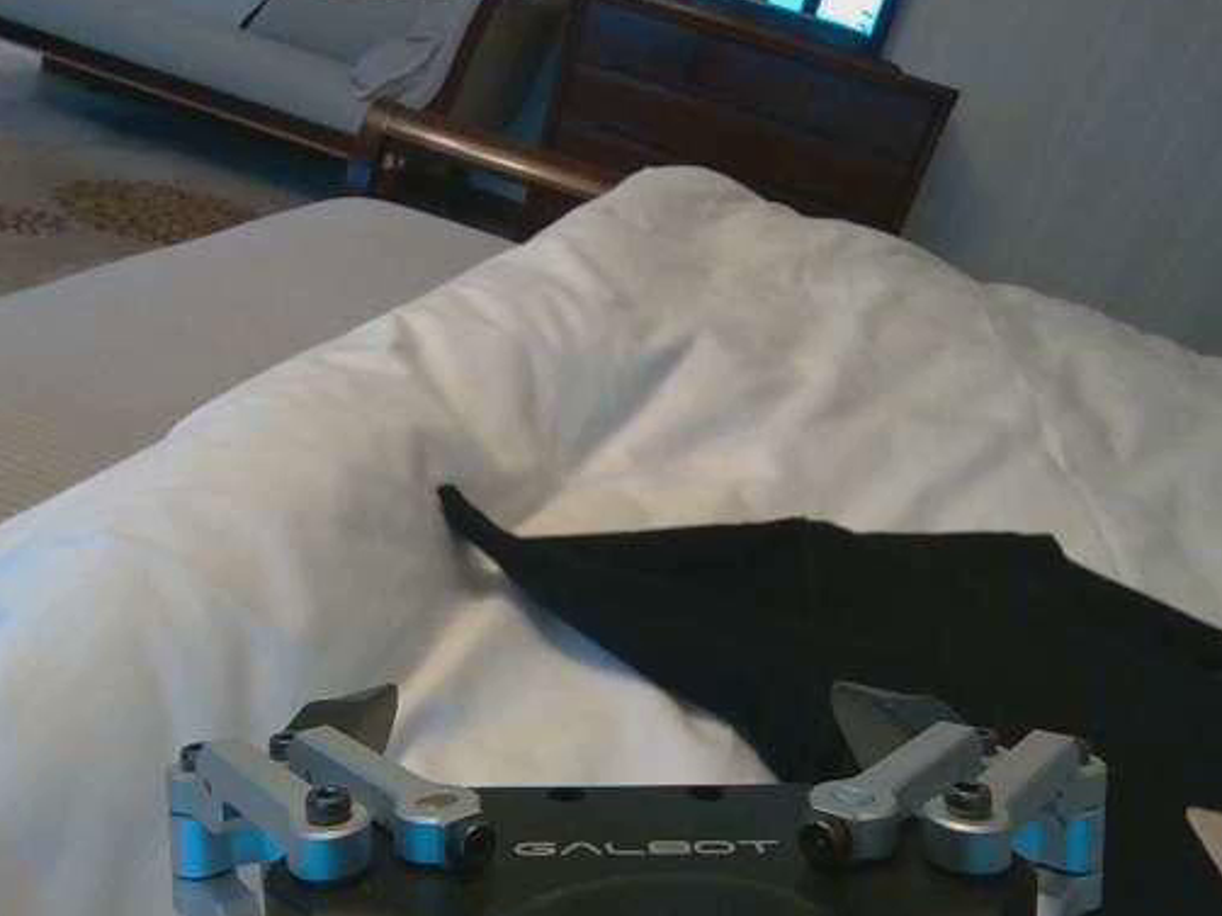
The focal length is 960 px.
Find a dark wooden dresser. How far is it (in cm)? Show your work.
Location: (812, 125)
Endpoints: (560, 65), (930, 157)
Size in the image = √((930 - 560)² + (157 - 65)²) = 381 px
Actual size ≈ 112.7 cm
Distance = focal length · actual size / size in the image = 960 · 112.7 / 381 = 284.0 cm
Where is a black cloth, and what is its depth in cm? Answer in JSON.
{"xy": [742, 615], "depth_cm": 40.3}
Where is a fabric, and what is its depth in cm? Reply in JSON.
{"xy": [715, 355], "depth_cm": 69.4}
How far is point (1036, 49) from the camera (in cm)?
302.6
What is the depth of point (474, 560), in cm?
40.5
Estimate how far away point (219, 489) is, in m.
0.313
